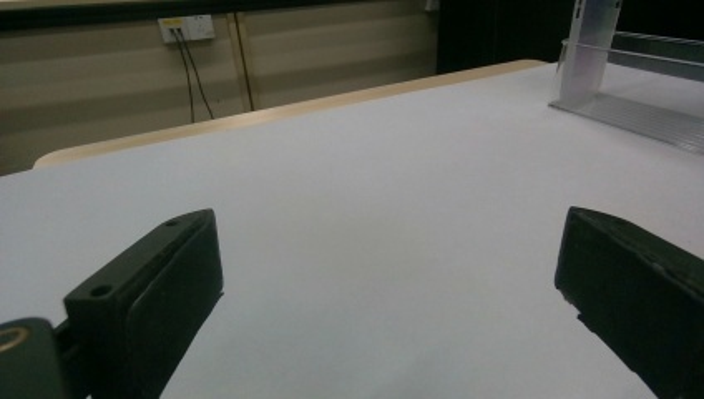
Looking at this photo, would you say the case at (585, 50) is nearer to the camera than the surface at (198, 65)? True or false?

True

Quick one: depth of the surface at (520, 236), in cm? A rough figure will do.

About 24 centimeters

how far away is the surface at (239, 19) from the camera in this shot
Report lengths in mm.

About 1315 millimeters

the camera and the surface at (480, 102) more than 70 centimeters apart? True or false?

False

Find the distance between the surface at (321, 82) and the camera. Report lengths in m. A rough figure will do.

About 1.60 meters

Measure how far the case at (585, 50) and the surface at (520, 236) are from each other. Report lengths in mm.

About 260 millimeters

